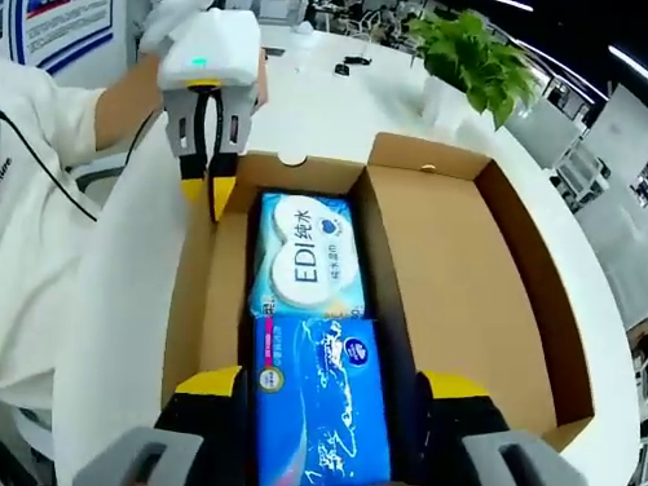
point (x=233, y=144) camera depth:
215 millimetres
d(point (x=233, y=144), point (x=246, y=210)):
101 millimetres
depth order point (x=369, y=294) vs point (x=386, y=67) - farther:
point (x=386, y=67)
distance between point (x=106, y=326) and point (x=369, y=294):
262 millimetres
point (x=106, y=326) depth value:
199 millimetres
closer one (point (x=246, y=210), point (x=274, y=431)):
point (x=274, y=431)
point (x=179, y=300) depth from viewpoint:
158 millimetres
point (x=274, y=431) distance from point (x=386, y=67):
1191 millimetres
